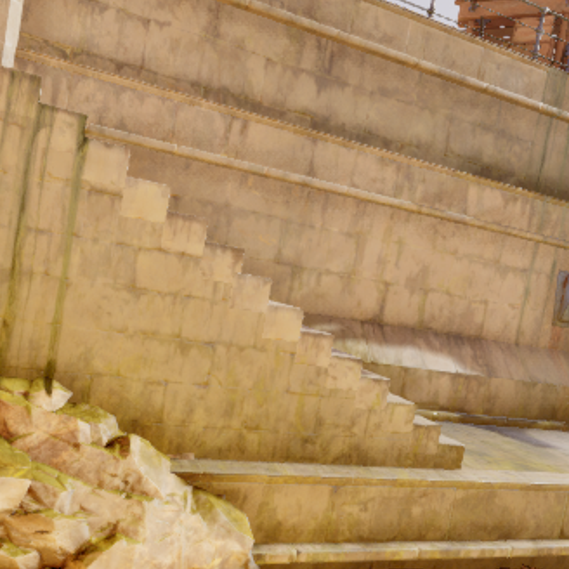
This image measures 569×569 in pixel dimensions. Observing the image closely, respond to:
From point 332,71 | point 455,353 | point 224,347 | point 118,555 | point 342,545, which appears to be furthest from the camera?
point 455,353

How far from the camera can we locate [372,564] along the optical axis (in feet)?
17.5

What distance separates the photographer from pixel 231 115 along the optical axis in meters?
7.32

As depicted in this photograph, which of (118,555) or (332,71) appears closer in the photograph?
(118,555)

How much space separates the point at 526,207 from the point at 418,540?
6141 mm

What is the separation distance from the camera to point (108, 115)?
21.8ft

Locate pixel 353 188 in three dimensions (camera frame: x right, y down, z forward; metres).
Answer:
(0.92, -1.35, 8.07)

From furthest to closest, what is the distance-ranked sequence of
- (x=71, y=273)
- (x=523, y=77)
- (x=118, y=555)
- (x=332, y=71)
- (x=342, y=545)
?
(x=523, y=77) > (x=332, y=71) > (x=342, y=545) > (x=71, y=273) > (x=118, y=555)

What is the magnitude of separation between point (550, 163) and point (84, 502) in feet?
30.6

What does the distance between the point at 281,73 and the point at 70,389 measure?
5.45 metres

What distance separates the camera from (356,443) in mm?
5359

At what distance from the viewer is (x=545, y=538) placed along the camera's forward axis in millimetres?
6302

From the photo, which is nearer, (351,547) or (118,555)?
(118,555)

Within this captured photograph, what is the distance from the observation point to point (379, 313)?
8.55 meters

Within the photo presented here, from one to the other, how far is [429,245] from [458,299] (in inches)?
41.4

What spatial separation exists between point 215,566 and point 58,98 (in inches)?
211

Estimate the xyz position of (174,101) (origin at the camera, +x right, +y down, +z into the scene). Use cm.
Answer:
(-142, -230, 699)

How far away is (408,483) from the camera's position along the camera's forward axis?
17.7ft

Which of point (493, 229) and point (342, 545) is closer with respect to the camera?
point (342, 545)

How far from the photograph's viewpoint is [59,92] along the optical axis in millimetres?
6393

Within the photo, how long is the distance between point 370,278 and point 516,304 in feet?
9.51

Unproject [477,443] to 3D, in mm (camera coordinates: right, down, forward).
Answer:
(2508, 2108, 7555)

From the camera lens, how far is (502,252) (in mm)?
9488
